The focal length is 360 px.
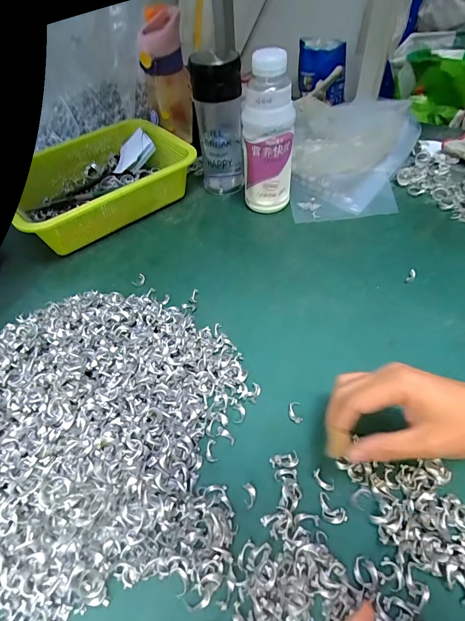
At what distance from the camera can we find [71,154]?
62.9 centimetres

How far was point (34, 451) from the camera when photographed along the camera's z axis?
0.274 metres

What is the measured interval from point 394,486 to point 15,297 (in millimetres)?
463

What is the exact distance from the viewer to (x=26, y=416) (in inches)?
11.54

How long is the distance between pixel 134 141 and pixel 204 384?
0.438 metres

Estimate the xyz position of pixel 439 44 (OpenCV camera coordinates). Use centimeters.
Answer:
(78.4, -100.9, 134.9)

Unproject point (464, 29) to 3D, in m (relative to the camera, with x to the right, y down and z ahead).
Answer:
(0.890, -1.076, 1.364)

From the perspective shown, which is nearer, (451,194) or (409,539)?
(409,539)

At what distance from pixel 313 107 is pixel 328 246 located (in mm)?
374

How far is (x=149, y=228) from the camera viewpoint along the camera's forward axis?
1.722ft

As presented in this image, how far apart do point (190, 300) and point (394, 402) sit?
0.842 feet

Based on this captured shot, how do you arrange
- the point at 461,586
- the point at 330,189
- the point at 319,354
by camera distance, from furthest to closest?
the point at 330,189
the point at 319,354
the point at 461,586

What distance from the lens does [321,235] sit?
493mm

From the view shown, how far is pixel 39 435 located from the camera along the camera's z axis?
0.929 ft

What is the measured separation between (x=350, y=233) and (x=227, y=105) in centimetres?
24.9

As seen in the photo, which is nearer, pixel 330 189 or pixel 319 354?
pixel 319 354

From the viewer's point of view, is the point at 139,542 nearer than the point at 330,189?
Yes

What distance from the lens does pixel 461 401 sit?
0.234m

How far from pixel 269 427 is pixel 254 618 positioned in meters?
0.132

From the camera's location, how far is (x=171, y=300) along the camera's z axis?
431mm

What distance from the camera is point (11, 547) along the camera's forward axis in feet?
0.833

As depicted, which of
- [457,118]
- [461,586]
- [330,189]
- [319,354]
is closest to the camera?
[461,586]

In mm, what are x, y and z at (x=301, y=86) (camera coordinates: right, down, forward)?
(375, -1209, 1920)
